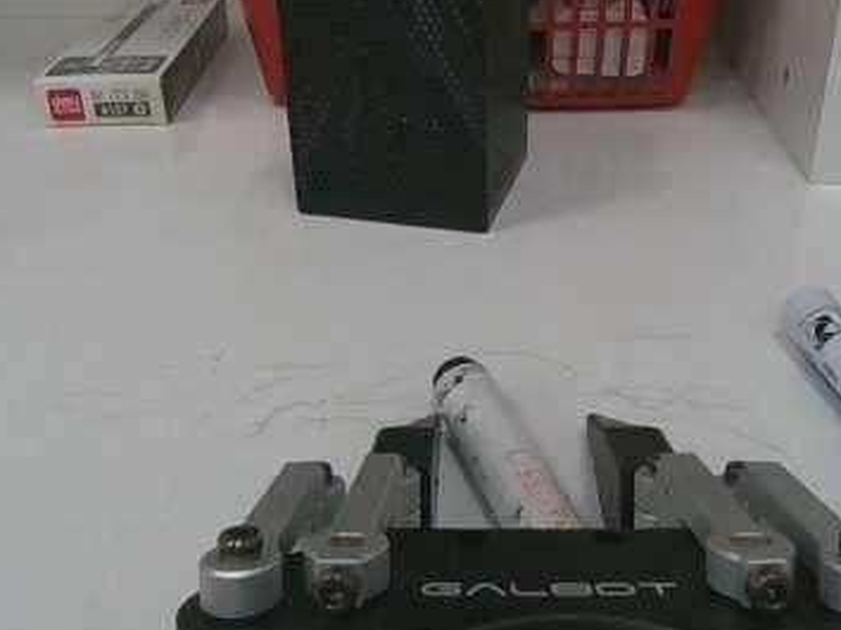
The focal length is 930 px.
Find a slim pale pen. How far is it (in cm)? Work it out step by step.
Pixel: (488, 438)
Edge pixels: (464, 472), (529, 433)
Apparent size = √((529 − 464)² + (472 − 433)²) = 76 px
Real size ≈ 1.8 cm
Distance from the camera = focal length × real size / apparent size = 930 × 1.8 / 76 = 22.0 cm
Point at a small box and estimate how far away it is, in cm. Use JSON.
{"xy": [129, 58], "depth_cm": 43.0}
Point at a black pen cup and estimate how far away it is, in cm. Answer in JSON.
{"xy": [400, 53], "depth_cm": 29.5}
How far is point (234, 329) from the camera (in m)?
0.274
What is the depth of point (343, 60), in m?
0.301
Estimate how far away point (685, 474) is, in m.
0.160
